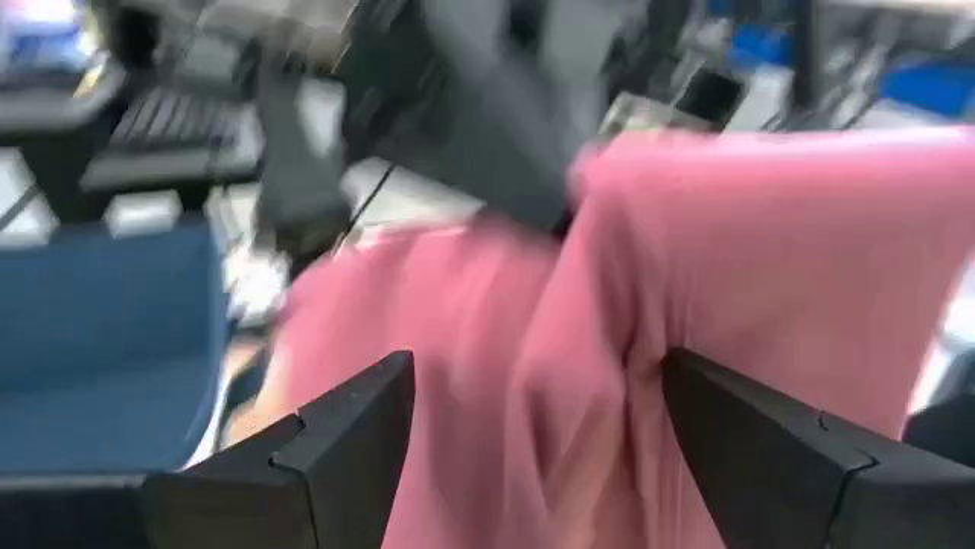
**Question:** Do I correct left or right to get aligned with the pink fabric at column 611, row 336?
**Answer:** right

